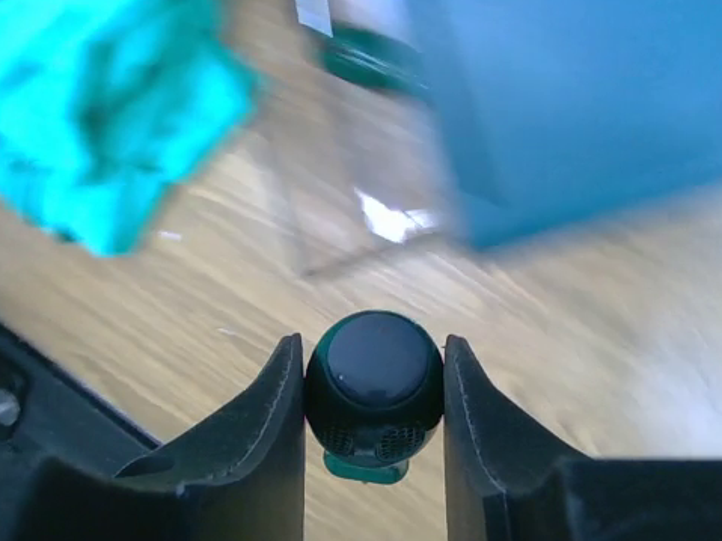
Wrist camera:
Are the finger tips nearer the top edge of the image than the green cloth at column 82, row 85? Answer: no
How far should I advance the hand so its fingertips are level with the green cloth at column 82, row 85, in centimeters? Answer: 19.3 cm
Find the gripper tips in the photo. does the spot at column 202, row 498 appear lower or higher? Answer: lower
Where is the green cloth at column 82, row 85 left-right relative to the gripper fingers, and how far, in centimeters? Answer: 16.2 cm left
